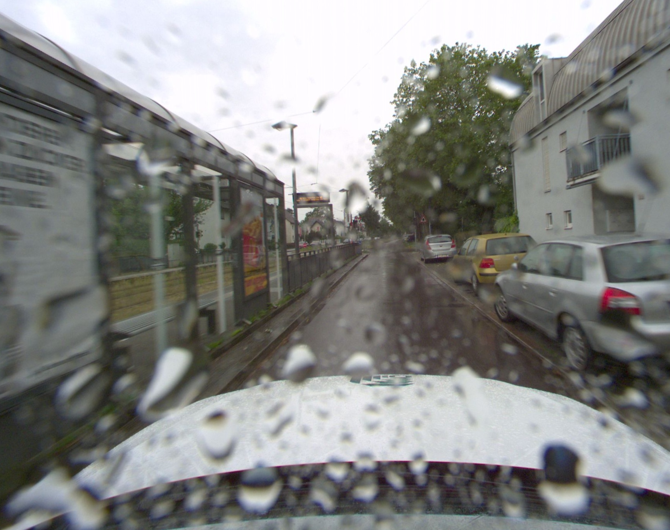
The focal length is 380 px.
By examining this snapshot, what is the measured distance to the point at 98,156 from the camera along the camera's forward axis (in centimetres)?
308

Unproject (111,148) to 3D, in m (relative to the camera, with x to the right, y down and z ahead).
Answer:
(-1.68, -0.88, 3.01)

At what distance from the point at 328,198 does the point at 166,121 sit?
42.7 ft

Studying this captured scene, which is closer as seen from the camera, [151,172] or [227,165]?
[151,172]

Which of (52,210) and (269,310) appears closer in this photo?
(269,310)

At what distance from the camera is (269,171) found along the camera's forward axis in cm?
847

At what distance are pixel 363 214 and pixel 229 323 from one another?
5001 centimetres

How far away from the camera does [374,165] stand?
56398mm

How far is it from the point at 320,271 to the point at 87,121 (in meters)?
9.98

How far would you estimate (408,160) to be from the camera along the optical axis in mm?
25857

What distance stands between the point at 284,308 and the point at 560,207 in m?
11.8

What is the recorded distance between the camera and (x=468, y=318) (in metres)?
8.32

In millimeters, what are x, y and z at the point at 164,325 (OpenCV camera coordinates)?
(-1675, 582, 4056)

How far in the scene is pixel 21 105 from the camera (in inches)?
98.2

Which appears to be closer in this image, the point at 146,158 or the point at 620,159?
the point at 146,158

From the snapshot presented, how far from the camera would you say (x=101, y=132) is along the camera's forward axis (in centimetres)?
307

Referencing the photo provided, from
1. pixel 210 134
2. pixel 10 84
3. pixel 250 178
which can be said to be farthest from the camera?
pixel 250 178

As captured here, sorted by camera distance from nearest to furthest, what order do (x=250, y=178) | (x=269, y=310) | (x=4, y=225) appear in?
1. (x=250, y=178)
2. (x=269, y=310)
3. (x=4, y=225)

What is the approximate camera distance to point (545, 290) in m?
4.26

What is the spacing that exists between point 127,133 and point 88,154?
0.48 metres

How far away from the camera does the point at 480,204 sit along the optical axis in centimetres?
2889

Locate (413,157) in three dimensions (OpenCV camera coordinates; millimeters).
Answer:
(5334, -7035, 24172)

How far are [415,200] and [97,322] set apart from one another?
2975 centimetres
